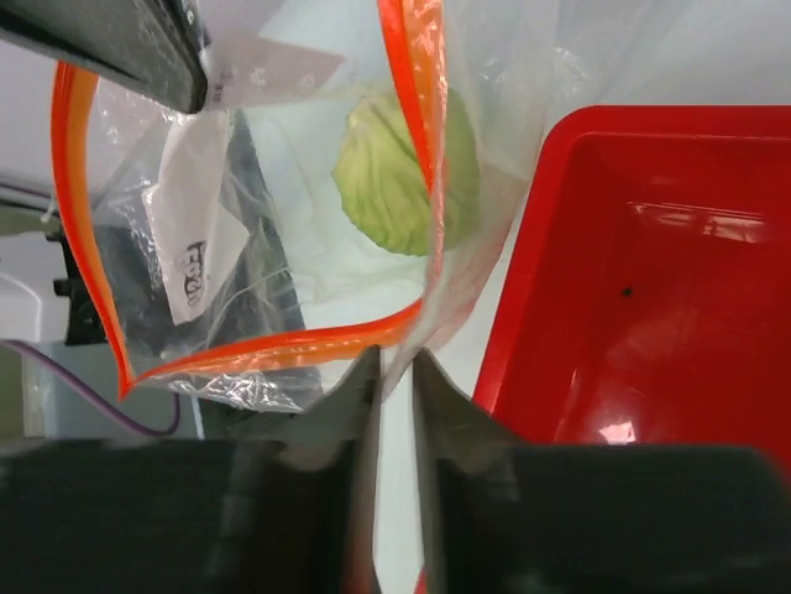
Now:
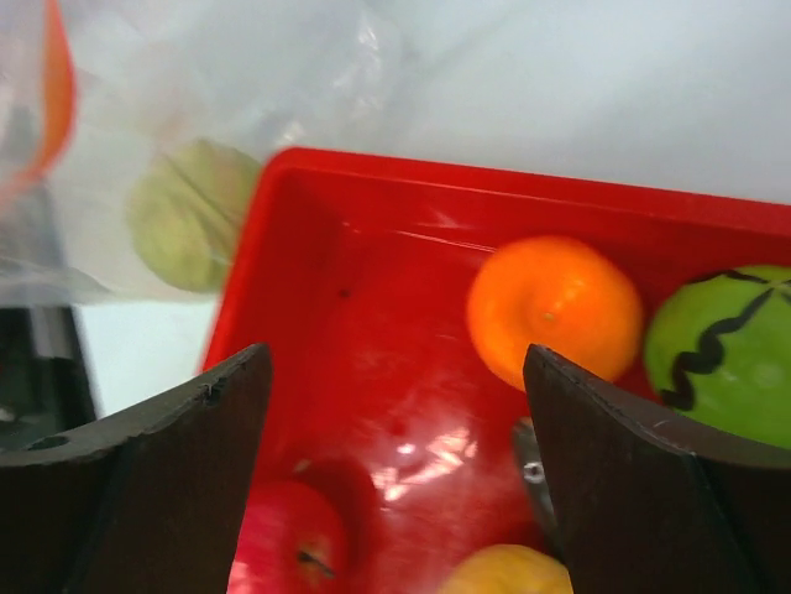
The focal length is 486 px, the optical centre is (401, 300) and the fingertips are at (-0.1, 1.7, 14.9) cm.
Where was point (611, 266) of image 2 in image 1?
out of view
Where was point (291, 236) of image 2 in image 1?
[576, 224]
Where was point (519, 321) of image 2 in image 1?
out of view
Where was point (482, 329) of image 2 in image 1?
out of view
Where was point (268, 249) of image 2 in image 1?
[554, 243]
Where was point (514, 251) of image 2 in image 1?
out of view
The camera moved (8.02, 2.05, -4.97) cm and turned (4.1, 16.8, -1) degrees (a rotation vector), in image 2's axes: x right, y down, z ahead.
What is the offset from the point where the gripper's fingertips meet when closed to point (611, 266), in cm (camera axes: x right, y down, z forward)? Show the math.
Match in image 1: out of view, so can't triangulate
Estimated depth ≈ 22.9 cm
Right of the camera = (x - centre x) · depth / focal length = (611 - 401) · 22.9 / 486 = 9.9 cm
Down from the camera = (y - centre y) · depth / focal length = (266 - 300) · 22.9 / 486 = -1.6 cm
Offset = (right, down, depth) - fingertips = (9.9, -1.6, 22.9) - (-0.1, 1.7, 14.9) = (10.0, -3.3, 8.0) cm
Would the fingertips close on that exact spot? no
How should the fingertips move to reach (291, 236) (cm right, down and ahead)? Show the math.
Match in image 1: (576, 224)
Lens distortion: small
With the camera's turn undone = (576, 224) rotated by (-4.1, -16.8, 1) degrees = (427, 265)
Shift in x = 427 - 291 = 136 px
Pixels from centre = 427 - 401 = 26 px
Depth = (focal length · move right - pixels from centre · move ahead) / shift = (486 · 8.02 - 26 · (-4.97)) / 136 = (3897.72 - (-129.22)) / 136 = 4026.94 / 136 = 29.6 cm
Right of the camera = (x - centre x) · depth / focal length = (291 - 401) · 29.6 / 486 = -6.7 cm
Down from the camera = (y - centre y) · depth / focal length = (236 - 300) · 29.6 / 486 = -3.9 cm
Offset = (right, down, depth) - fingertips = (-6.7, -3.9, 29.6) - (-0.1, 1.7, 14.9) = (-6.6, -5.6, 14.7) cm
Would the fingertips close on that exact spot? no
